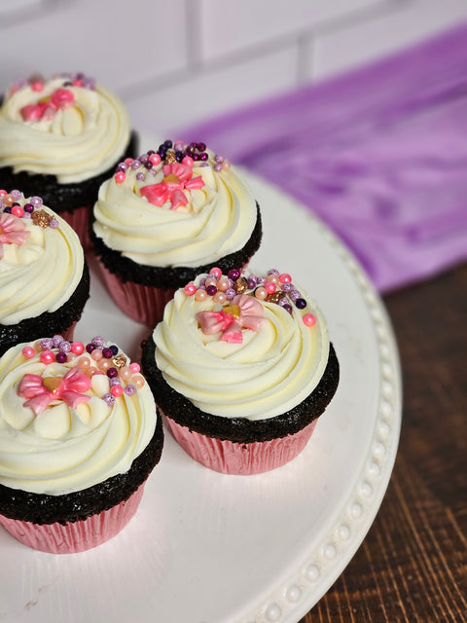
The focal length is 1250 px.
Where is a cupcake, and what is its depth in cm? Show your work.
Position in the image: (241, 370)
Endpoints: (233, 271), (249, 473)
Size in pixels = sqrt((249 - 233)^2 + (473 - 271)^2) = 203 px
True size: about 7.7 cm
Distance from the camera = focal length * true size / size in pixels = 1250 * 7.7 / 203 = 47.4 cm
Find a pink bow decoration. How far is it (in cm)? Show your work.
Position in the image: (53, 389)
Endpoints: (17, 394), (89, 385)
Size in pixels = sqrt((89 - 17)^2 + (394 - 385)^2) = 73 px
True size: about 2.6 cm
Distance from the camera = focal length * true size / size in pixels = 1250 * 2.6 / 73 = 44.5 cm
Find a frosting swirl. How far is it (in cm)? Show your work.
Position in the image: (242, 360)
Endpoints: (157, 347), (324, 364)
Size in pixels = sqrt((324 - 157)^2 + (364 - 347)^2) = 168 px
True size: about 6.3 cm
Distance from the camera = focal length * true size / size in pixels = 1250 * 6.3 / 168 = 46.9 cm
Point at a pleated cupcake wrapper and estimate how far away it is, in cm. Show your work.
Position in the image: (240, 452)
Endpoints: (176, 440), (299, 452)
Size in pixels = sqrt((299 - 176)^2 + (452 - 440)^2) = 124 px
True size: about 4.8 cm
Distance from the camera = focal length * true size / size in pixels = 1250 * 4.8 / 124 = 48.4 cm
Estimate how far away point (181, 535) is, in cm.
46.8
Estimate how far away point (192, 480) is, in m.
0.49
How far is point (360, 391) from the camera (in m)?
0.52
